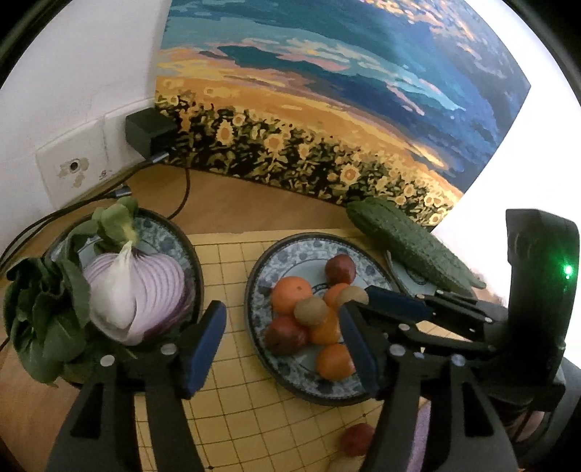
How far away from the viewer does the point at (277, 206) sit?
28.3 cm

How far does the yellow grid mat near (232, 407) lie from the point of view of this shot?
13.5 cm

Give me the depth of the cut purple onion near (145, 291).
12.0 cm

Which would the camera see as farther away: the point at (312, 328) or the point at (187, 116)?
the point at (187, 116)

